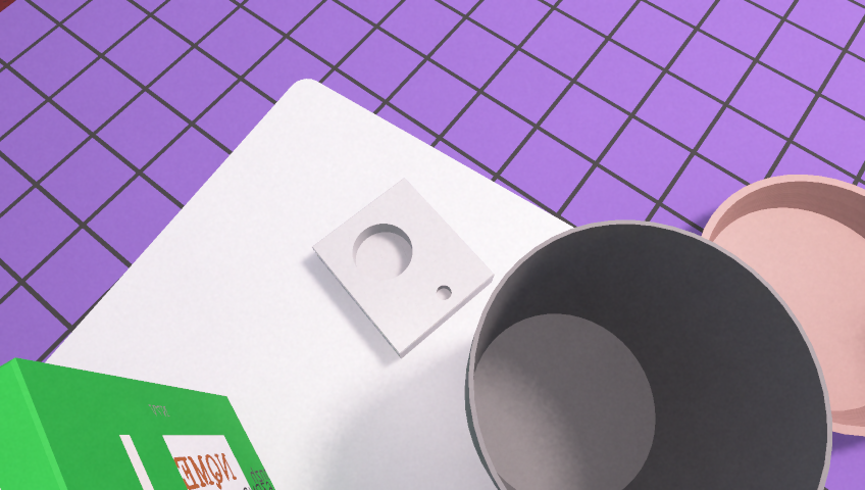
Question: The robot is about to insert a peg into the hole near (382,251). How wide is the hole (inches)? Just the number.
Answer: 1.1

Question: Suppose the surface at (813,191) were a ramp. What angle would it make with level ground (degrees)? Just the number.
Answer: 68

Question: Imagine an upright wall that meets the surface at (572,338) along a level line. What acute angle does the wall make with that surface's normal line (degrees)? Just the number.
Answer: 0

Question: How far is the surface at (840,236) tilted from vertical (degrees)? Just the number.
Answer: 90

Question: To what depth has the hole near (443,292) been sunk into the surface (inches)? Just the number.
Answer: 0.2

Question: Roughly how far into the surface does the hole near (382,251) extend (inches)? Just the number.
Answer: 0.4

